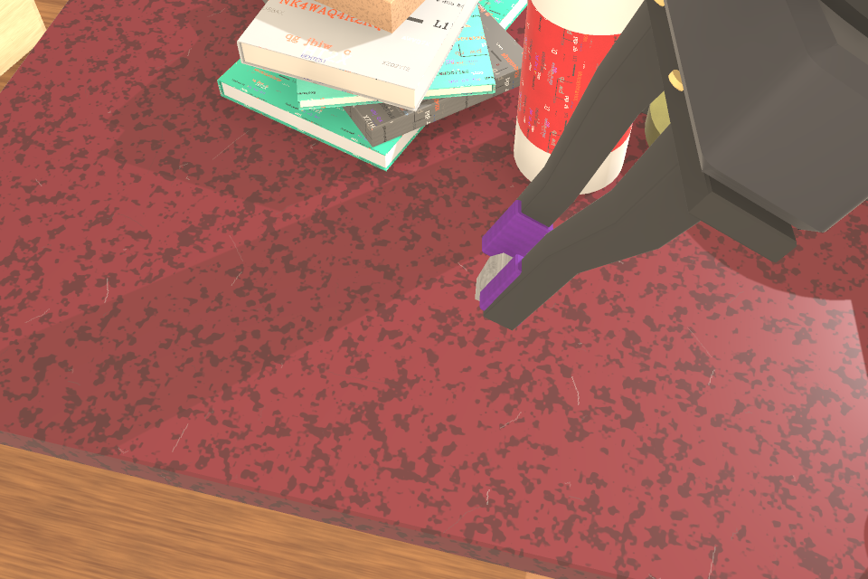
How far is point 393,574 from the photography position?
122.9 cm

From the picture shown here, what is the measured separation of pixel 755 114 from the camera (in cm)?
15.4

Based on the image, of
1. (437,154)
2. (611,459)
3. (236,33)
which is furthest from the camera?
(236,33)

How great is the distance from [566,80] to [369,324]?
0.216 m

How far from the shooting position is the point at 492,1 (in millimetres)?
839

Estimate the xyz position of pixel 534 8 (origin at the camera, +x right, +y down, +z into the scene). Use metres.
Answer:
(0.067, -0.185, 0.623)

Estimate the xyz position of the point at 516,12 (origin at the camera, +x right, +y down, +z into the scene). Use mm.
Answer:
(75, -250, 853)

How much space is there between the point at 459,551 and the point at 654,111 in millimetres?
379

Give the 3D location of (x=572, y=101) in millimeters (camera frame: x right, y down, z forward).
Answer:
(96, -130, 655)

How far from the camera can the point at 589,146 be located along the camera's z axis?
0.780 feet

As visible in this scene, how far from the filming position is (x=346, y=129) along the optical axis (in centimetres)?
74.8

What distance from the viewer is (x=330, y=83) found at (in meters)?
0.731

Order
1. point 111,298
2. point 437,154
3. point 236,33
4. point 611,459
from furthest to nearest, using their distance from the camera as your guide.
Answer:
1. point 236,33
2. point 437,154
3. point 111,298
4. point 611,459

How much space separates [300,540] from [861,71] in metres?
1.192

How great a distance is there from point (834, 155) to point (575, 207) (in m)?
0.571

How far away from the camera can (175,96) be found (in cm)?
79.7

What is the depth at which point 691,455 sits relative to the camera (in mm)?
605

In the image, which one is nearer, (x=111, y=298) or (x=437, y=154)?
(x=111, y=298)

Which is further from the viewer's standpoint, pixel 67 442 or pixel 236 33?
pixel 236 33

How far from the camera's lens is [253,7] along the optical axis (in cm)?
86.4

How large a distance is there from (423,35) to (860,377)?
40.3cm

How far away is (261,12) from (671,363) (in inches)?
16.37
